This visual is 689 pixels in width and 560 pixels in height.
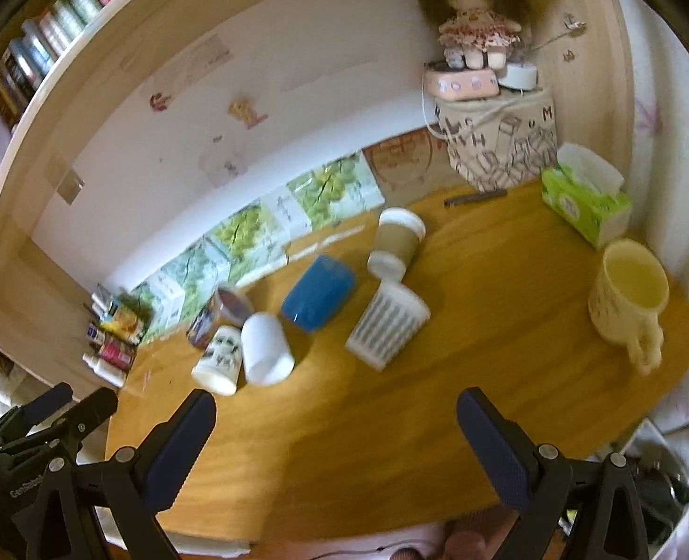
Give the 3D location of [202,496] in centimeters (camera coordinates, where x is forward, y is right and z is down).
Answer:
(29.7, -20.9, 31.2)

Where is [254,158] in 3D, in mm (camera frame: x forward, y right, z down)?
(484, -163, -226)

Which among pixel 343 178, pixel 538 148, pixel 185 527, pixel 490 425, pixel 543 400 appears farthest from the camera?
pixel 343 178

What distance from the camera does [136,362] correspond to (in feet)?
1.93

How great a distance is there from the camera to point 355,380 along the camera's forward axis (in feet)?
1.11

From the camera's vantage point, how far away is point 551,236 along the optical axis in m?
0.34

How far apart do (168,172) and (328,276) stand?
381mm

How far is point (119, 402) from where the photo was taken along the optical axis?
1.709 feet

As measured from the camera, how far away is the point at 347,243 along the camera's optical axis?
511mm

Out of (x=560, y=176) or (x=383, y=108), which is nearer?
(x=560, y=176)

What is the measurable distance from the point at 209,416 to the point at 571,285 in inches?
15.71

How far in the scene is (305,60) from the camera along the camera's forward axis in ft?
1.22

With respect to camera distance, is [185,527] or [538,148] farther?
[538,148]

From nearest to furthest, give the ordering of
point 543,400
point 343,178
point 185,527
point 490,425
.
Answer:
point 490,425
point 543,400
point 185,527
point 343,178

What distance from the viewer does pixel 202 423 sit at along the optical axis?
3.50 inches

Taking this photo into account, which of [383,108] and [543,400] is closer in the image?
[543,400]

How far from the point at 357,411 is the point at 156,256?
568 mm

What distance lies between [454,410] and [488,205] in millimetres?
333

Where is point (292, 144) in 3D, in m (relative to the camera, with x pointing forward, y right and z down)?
(0.479, -0.092, -0.247)

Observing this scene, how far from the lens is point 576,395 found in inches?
8.41

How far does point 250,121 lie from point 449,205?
0.37 metres

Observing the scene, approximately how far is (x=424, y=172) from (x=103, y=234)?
72.8cm

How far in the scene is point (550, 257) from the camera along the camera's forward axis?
32.7 cm
